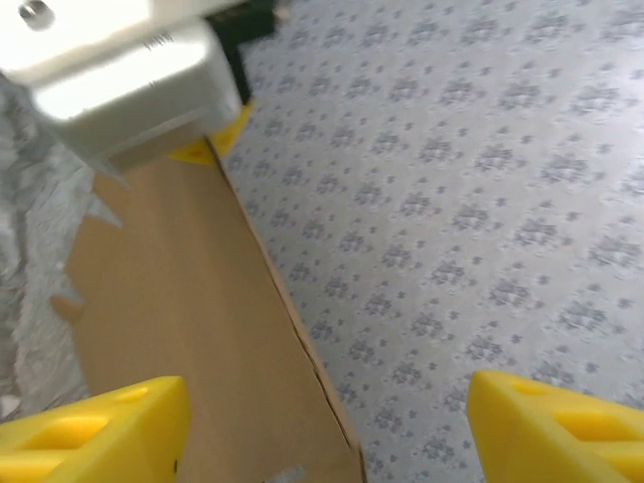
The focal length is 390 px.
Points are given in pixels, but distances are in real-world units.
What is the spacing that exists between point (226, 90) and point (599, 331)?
0.54 metres

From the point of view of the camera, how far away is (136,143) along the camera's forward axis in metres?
0.09

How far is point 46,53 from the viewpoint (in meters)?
0.07

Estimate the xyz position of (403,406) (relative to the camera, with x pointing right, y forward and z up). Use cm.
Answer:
(12.6, 62.1, -26.0)

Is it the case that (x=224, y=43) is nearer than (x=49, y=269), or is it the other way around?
(x=224, y=43)

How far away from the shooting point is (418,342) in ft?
1.99

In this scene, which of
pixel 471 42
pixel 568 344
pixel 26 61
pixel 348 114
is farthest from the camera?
pixel 348 114

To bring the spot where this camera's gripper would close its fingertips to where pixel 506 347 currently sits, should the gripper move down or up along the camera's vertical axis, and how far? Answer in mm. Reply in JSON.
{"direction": "down", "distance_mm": 108}

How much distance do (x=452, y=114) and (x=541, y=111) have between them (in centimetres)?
11.9

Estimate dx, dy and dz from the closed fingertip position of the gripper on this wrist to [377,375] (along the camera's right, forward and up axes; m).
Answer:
(0.089, 0.555, -0.186)

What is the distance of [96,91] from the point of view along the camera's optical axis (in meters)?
0.08

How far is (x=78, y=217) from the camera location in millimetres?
582

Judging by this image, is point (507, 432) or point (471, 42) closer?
point (507, 432)

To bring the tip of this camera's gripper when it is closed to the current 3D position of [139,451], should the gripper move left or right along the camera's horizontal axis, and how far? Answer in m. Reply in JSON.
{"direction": "left", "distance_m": 0.035}

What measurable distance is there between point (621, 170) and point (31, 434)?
0.57m

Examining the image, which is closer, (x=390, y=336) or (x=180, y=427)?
(x=180, y=427)

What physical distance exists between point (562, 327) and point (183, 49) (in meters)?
0.55

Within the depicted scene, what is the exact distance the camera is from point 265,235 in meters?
0.80

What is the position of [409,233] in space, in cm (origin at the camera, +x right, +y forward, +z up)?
(13.4, 61.7, 1.3)

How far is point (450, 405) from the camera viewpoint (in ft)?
1.89

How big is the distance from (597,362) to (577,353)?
22 mm

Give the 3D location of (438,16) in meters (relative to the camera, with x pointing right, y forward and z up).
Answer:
(0.175, 0.592, 0.343)

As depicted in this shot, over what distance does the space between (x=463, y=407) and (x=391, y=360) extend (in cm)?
12.4

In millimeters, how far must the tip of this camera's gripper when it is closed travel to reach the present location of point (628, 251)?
508

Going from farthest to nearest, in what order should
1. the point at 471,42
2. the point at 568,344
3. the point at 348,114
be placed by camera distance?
the point at 348,114 → the point at 471,42 → the point at 568,344

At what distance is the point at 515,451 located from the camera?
0.07m

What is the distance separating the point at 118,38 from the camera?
77 millimetres
